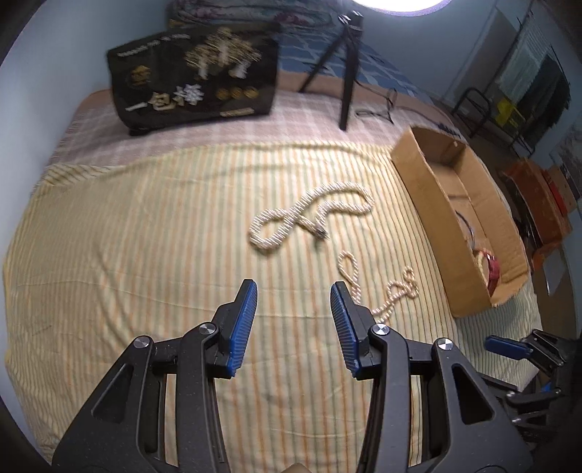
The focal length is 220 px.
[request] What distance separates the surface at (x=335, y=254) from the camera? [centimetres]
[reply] Maybe 22 cm.
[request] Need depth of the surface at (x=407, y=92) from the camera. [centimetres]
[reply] 55 cm or so.
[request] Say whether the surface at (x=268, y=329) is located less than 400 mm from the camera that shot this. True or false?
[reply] True.
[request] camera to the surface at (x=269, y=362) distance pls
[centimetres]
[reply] 16 cm or so.
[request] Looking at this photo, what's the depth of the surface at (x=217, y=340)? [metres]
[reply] Around 0.07 m.
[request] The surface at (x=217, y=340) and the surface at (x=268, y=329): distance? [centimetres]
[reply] That's roughly 11 cm.
